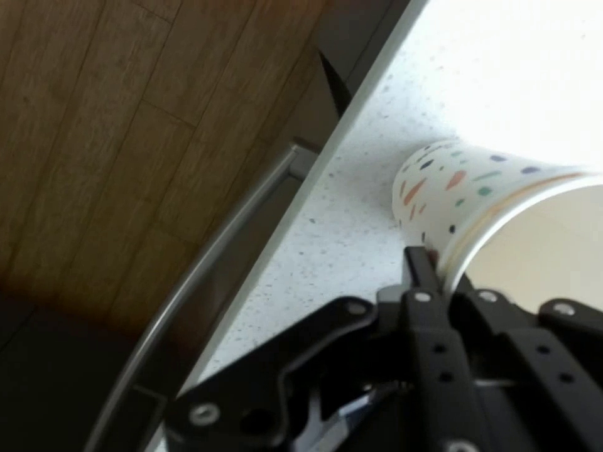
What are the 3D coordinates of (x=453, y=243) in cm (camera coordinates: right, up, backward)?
(4.9, -0.6, -14.3)

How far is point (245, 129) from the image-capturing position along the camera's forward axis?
3.810 feet

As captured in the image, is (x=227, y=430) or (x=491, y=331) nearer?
(x=227, y=430)

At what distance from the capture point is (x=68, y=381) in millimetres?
1127

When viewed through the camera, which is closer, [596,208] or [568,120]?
[596,208]

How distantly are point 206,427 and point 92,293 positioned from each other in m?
1.39

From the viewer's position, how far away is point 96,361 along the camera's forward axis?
121.7 cm

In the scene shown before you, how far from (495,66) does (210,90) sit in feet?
3.22

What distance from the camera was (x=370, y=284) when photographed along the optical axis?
279 millimetres

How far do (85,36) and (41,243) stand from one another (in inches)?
21.72

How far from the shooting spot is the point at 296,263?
0.27 metres

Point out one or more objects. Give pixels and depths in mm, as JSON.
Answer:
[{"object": "speckled paper cup", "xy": [541, 232], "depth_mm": 192}, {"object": "speckled desk", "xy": [327, 264], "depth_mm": 272}]

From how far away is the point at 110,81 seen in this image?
1.11 m

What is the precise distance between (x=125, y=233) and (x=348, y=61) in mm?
988

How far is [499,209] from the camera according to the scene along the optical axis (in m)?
0.14

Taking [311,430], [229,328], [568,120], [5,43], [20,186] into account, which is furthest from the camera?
[20,186]

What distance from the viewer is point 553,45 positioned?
0.22m

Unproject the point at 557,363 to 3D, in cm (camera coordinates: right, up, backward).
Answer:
(5.1, -2.8, -8.8)
